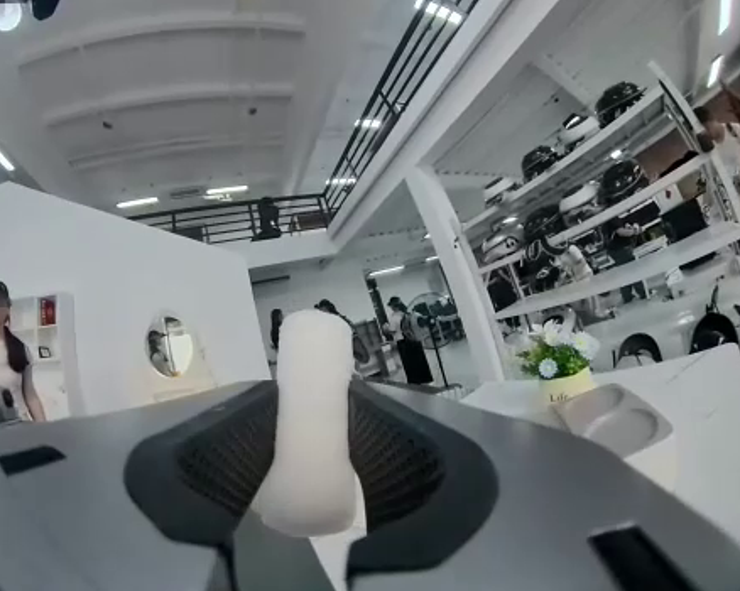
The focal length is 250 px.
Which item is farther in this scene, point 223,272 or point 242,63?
point 242,63

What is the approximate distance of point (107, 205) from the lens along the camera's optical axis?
190.36 inches

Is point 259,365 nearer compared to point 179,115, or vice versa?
point 259,365

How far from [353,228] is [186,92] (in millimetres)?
4492

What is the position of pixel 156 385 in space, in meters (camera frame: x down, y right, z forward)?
(0.920, -1.906, 1.829)

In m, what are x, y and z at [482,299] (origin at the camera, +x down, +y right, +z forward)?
(0.054, 1.033, 2.344)

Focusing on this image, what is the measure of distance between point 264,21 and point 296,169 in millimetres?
3456

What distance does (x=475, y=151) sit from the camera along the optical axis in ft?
9.52

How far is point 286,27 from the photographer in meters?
2.92

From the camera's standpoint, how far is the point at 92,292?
5.309ft

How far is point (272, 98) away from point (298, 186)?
2.31 m

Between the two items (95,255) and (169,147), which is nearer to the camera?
(95,255)

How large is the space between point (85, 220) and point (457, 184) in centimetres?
470.6

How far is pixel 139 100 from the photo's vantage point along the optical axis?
2.78 metres

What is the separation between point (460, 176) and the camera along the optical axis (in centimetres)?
349.6

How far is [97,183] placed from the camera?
3961 millimetres

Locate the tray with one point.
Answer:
(620, 419)

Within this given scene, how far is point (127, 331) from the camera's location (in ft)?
5.80
